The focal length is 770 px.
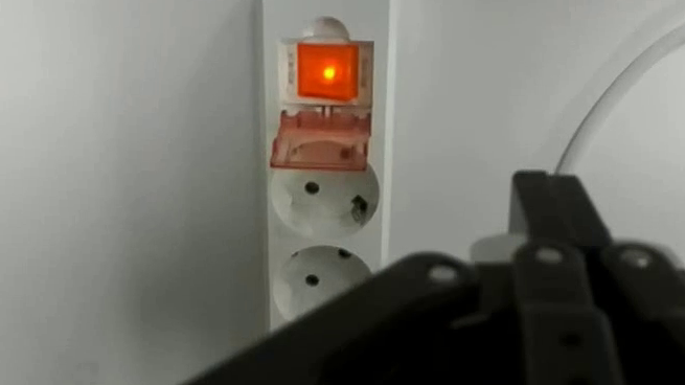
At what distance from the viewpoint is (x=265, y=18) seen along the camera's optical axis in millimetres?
269

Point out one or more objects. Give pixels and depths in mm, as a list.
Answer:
- lit orange switch [328,70]: 276 mm
- long white plastic power strip [328,227]: 305 mm

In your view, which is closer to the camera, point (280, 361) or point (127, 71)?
point (280, 361)

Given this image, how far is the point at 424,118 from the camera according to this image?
1.051 feet

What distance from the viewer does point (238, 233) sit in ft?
1.139

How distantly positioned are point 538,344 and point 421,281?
25 millimetres

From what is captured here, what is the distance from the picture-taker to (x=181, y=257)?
1.162ft

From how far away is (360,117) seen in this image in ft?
0.924

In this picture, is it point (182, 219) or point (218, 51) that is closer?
point (218, 51)

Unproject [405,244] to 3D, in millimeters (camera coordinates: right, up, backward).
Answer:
(29, -23, -346)

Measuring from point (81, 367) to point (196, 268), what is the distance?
3.12 inches

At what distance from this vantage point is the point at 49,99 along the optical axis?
0.328m

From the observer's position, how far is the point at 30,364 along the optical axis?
1.254 ft

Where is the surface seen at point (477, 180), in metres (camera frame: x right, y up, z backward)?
(0.059, 0.005, -0.330)

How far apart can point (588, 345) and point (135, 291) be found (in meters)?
0.296

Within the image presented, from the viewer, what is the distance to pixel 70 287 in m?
0.364

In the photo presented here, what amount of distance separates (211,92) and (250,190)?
0.046 m

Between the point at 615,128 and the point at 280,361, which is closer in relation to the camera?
the point at 280,361
